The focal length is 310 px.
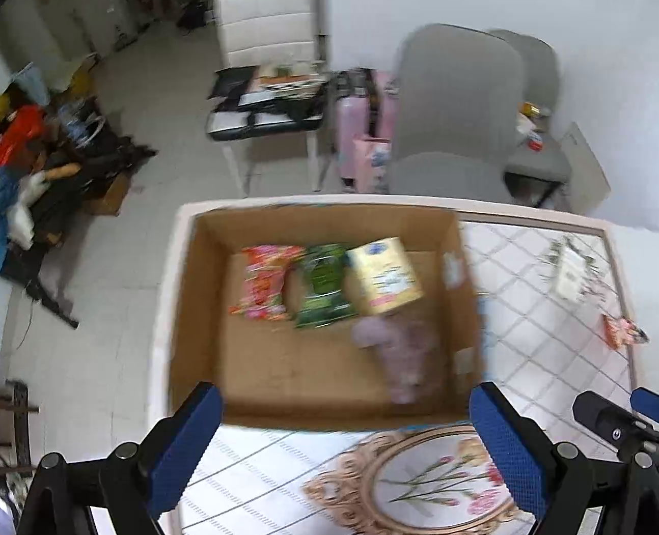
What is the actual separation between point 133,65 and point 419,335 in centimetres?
371.8

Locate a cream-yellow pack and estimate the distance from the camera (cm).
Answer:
[386,276], 39.1 cm

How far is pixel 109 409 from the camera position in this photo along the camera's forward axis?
102.2 cm

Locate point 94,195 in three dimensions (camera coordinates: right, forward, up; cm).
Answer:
(-132.1, 135.7, 43.6)

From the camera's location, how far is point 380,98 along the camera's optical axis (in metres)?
0.97

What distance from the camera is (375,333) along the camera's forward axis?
14.27 inches

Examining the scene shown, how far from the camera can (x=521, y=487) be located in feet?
0.19

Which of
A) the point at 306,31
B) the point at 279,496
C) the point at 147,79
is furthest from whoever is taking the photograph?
the point at 147,79

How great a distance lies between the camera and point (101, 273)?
129.6 centimetres

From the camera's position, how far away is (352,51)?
3.348 feet

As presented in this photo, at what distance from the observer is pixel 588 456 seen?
0.31 m

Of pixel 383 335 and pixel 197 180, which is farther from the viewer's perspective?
pixel 197 180

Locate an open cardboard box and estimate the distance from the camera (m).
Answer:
(210, 304), 0.409 m

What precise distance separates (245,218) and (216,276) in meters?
0.10

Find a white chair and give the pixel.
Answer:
(266, 24)

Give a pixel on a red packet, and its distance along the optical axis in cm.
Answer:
(264, 281), 41.3 cm

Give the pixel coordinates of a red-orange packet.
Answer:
(623, 332)

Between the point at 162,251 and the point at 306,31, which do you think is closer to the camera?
the point at 306,31

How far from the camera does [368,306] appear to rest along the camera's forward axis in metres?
0.42

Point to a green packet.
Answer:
(325, 286)

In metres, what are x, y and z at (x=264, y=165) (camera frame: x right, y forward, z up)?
(-0.331, 1.495, 0.518)

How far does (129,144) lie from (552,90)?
6.864ft

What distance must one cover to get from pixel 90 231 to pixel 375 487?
1.87 m
